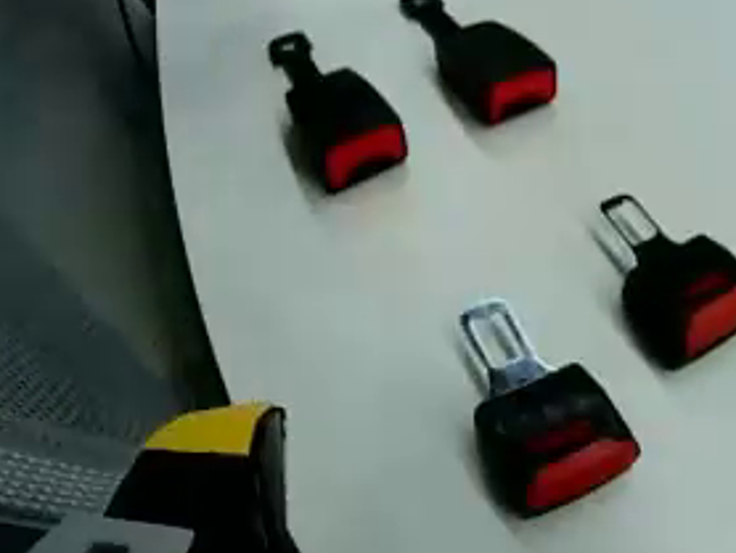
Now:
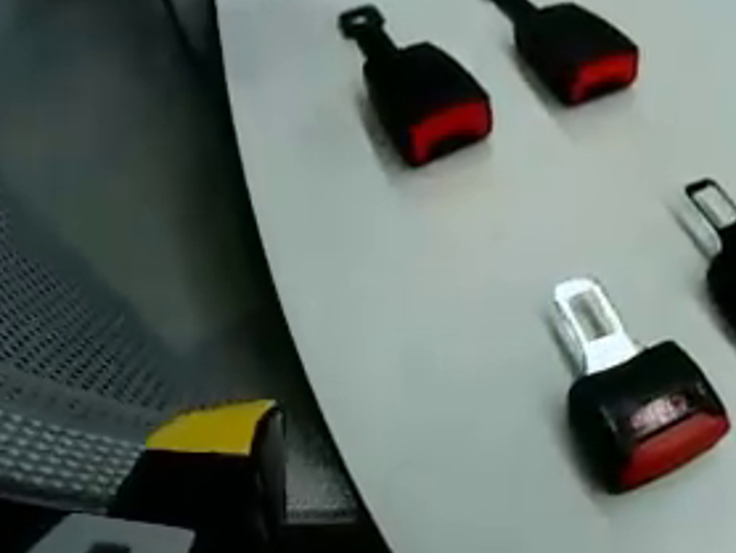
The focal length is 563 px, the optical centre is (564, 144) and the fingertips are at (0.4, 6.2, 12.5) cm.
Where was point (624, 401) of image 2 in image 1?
[532, 425]
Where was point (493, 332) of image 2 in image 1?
[406, 353]
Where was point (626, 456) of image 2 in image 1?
[533, 480]
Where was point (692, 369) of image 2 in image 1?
[597, 392]
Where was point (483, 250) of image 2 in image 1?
[396, 273]
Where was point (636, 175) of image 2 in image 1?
[553, 192]
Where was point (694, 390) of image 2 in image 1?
[600, 414]
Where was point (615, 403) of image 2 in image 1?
[522, 427]
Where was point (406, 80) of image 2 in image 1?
[326, 106]
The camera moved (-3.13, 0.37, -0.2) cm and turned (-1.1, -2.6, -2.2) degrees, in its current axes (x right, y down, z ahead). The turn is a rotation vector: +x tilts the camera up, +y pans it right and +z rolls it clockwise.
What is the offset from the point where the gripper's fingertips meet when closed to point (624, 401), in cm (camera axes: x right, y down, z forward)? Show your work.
Match in image 1: (532, 425)
Lens distortion: too large to triangulate
Estimated depth ≈ 18.8 cm
Right of the camera ≈ 2.2 cm
Down from the camera ≈ 9.3 cm
Offset = (right, down, depth) - fingertips = (2.2, 9.3, 18.8) - (0.4, 6.2, 12.5) = (1.8, 3.1, 6.3) cm
Would the fingertips close on that exact spot? no
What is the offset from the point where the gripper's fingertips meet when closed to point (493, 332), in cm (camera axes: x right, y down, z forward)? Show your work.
Match in image 1: (406, 353)
Lens distortion: too large to triangulate
Estimated depth ≈ 23.2 cm
Right of the camera ≈ -3.1 cm
Down from the camera ≈ 8.1 cm
Offset = (right, down, depth) - fingertips = (-3.1, 8.1, 23.2) - (0.4, 6.2, 12.5) = (-3.5, 1.9, 10.7) cm
Would the fingertips close on that exact spot? no
